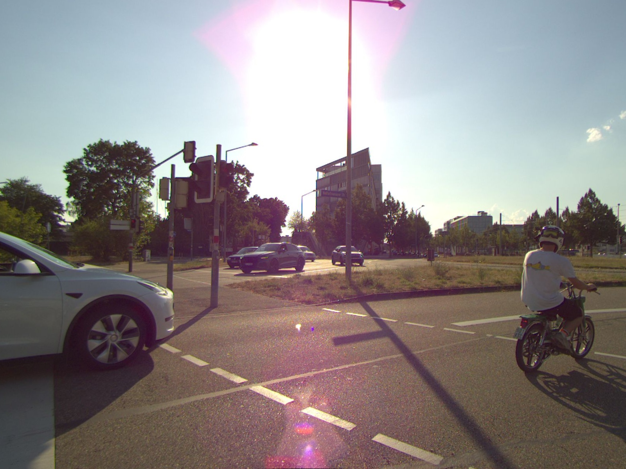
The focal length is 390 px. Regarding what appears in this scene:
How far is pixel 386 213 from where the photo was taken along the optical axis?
73699 mm

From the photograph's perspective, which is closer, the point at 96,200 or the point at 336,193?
the point at 336,193

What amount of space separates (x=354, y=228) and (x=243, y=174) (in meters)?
21.3

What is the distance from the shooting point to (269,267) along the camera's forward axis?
20522mm

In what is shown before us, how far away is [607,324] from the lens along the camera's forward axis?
7.06 metres

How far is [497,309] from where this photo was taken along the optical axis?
812 cm

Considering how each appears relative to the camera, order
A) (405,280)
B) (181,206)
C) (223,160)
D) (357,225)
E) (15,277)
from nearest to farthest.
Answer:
(15,277) < (223,160) < (181,206) < (405,280) < (357,225)

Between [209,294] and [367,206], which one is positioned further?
[367,206]

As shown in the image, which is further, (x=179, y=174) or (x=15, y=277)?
(x=179, y=174)

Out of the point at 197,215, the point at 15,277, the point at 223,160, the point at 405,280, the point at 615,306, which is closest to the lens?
the point at 15,277

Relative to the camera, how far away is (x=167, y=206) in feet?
35.7

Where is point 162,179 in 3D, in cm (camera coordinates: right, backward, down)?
(-421, -1075, -147)

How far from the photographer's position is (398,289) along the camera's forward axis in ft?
34.6

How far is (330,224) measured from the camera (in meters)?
65.4

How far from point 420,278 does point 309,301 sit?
547 centimetres

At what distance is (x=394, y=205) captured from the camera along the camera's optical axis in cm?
7507

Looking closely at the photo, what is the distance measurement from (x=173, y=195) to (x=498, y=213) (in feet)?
253

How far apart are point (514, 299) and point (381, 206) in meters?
72.2

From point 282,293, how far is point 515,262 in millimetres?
6460

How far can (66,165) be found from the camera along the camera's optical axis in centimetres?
6552

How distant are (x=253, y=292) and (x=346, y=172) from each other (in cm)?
526

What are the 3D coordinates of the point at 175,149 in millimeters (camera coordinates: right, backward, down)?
(-6408, -17913, -3794)

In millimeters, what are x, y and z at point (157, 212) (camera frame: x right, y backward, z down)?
(-25928, -64061, -3531)
